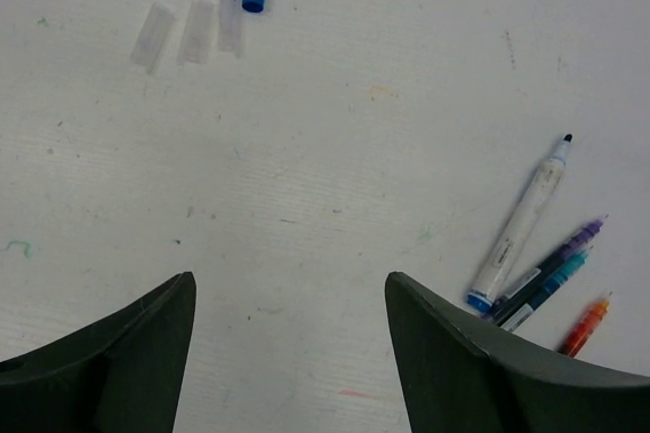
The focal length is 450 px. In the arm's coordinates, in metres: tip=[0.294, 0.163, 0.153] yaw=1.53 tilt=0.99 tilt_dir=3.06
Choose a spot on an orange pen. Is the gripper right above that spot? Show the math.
Orange pen: pixel (595, 314)
Spot straight below the gripper: (276, 263)
Offset right in the picture ≈ 0.216 m
Offset up in the picture ≈ -0.034 m
Picture right, in the arm's axes = (cos(yaw), sin(yaw)) = (cos(1.53), sin(1.53)) = (0.041, 0.999)
Picture up, in the arm's axes = (-sin(yaw), cos(yaw)) = (-0.999, 0.041)
Move = offset right × picture right + offset up × picture up = 0.216 × (0.041, 0.999) + (-0.034) × (-0.999, 0.041) = (0.043, 0.214) m
New position = tip + move = (0.294, 0.163) + (0.043, 0.214) = (0.337, 0.377) m
Length of the move = √(0.043² + 0.214²) = 0.218 m
Lined up (within 0.02 m)? 0.218 ≥ 0.02, so no
